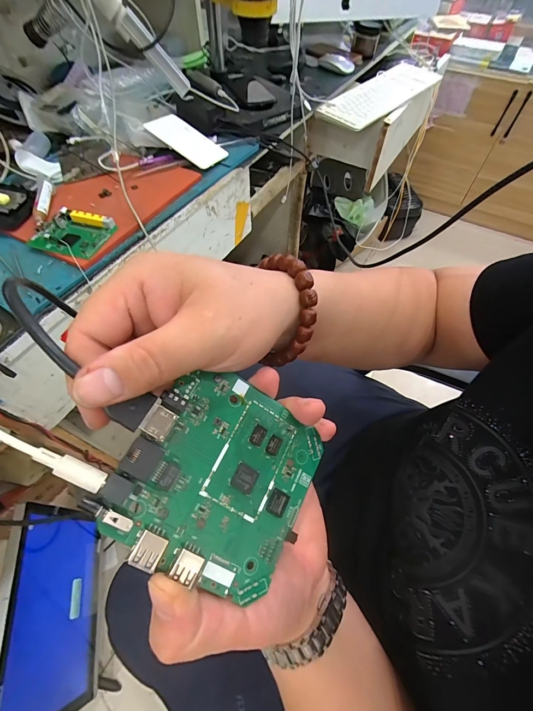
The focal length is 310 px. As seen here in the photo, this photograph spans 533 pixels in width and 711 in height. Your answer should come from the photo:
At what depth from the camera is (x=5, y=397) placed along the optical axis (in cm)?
42.6

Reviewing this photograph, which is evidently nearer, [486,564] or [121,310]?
[121,310]

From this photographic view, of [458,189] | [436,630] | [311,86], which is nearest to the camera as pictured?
[436,630]

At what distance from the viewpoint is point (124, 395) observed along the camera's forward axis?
13.9cm

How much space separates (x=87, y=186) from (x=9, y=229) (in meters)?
0.150

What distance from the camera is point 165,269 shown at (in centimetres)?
15.3

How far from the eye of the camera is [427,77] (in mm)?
914

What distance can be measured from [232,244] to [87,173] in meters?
0.317

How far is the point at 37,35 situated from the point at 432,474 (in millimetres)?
978

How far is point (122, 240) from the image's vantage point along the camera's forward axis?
0.483m

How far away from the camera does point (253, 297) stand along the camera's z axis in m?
0.167

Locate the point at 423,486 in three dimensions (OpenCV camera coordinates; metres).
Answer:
(0.123, 0.103, 0.245)

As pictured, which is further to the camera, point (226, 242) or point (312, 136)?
point (312, 136)

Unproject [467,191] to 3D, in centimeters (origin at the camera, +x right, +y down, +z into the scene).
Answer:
(108.2, -88.4, 168.7)

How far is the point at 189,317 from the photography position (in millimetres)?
146

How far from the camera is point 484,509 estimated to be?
0.218 metres

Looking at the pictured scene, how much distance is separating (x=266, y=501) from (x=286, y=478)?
0.055ft

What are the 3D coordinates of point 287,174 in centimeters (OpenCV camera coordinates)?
(5.9, -51.1, 88.3)

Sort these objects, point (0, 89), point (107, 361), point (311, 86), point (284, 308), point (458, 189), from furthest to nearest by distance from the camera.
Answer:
point (458, 189) > point (311, 86) > point (0, 89) > point (284, 308) > point (107, 361)

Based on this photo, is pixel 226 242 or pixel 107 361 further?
pixel 226 242

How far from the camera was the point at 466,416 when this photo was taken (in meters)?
0.239

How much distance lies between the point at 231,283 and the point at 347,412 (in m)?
0.407

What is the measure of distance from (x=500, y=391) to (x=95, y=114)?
0.821 m
